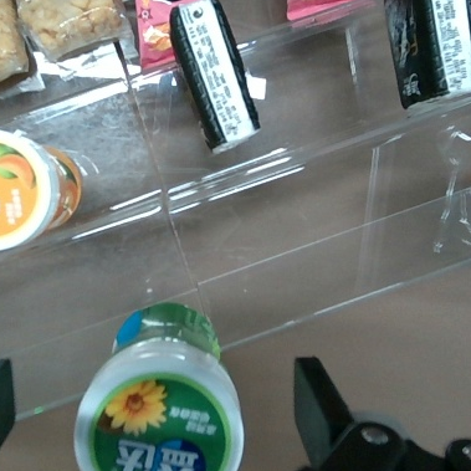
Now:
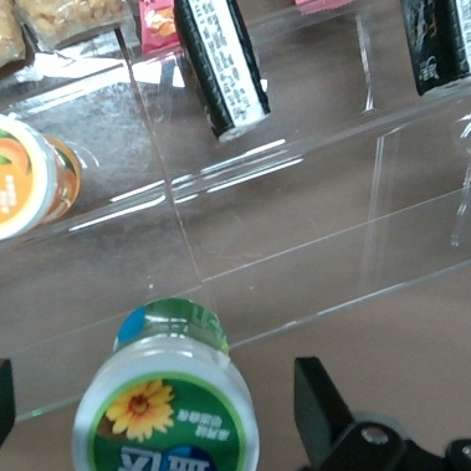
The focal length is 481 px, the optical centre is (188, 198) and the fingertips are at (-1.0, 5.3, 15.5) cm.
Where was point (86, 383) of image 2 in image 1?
[87, 382]
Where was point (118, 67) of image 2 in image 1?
[118, 81]
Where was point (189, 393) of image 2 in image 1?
[181, 391]
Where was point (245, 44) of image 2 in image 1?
[236, 63]
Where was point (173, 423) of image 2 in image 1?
[165, 419]
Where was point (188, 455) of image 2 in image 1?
[179, 448]
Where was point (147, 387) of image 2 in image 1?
[142, 386]
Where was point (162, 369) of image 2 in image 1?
[156, 370]
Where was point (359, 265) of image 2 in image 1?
[352, 267]
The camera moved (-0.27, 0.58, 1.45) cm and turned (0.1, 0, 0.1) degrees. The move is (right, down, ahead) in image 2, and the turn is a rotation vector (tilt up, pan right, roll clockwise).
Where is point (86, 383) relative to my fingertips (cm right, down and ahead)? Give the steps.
In image 1: (87, 382)
Lens distortion: small
Corrected for the turn = (87, 382) rotated by (-0.1, 0, -0.1) degrees = (87, 383)
Shift in x = 87 - 86 = 1 px, too small to triangulate
Estimated depth ≈ 22.1 cm
Right of the camera = (x - centre x) · depth / focal length = (86 - 188) · 22.1 / 481 = -4.7 cm
Down from the camera = (y - centre y) · depth / focal length = (383 - 198) · 22.1 / 481 = 8.5 cm
From the fingertips = (right, down, depth) - fingertips = (-4.7, 8.5, 22.1) - (-1.0, 5.3, 15.5) = (-3.7, 3.2, 6.6) cm
Between the fingers? no
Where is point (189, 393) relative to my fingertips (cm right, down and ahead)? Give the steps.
In image 1: (181, 391)
Lens distortion: small
Corrected for the turn = (181, 391) rotated by (-0.1, 0, -0.1) degrees = (181, 392)
Shift in x = 181 - 189 = -8 px, too small to triangulate
Estimated depth ≈ 13.6 cm
Right of the camera = (x - centre x) · depth / focal length = (189 - 188) · 13.6 / 481 = 0.0 cm
Down from the camera = (y - centre y) · depth / focal length = (393 - 198) · 13.6 / 481 = 5.5 cm
From the fingertips = (right, down, depth) - fingertips = (0.0, 5.5, 13.6) - (-1.0, 5.3, 15.5) = (1.0, 0.2, -1.9) cm
Between the fingers? yes
